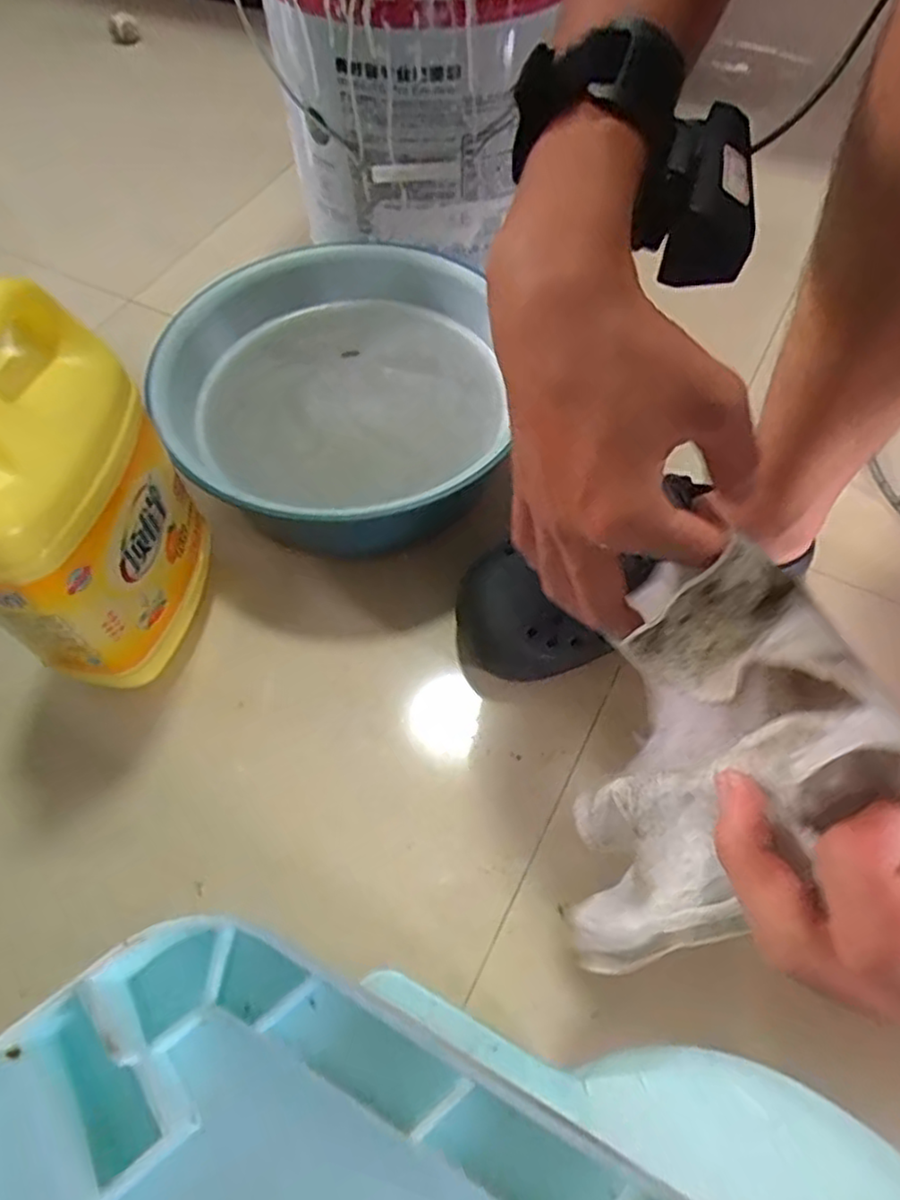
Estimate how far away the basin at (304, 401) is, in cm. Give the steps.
Edge pixels: (143, 394), (506, 394)
Physical size: about 29.5 cm
Apparent size = 506 - 143 = 363 px
Focal length: about 690 px
Distance from the camera = focal length * physical size / apparent size = 690 * 29.5 / 363 = 56.1 cm
